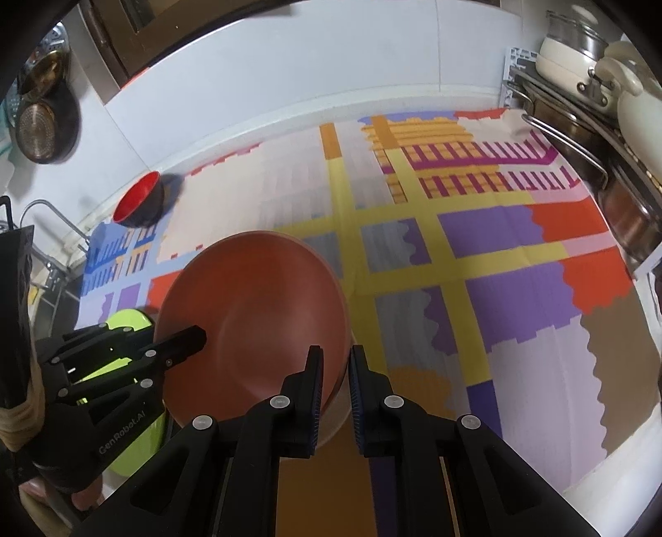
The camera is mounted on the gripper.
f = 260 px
Along the camera's viewing axis, the surface at x=267, y=424 is seven centimetres out.
In the comparison between the surface at x=304, y=349 and the surface at x=384, y=238, the closer to the camera is the surface at x=304, y=349.
In this photo, of the surface at x=339, y=198 and the surface at x=209, y=382, the one closer to the camera is the surface at x=209, y=382.
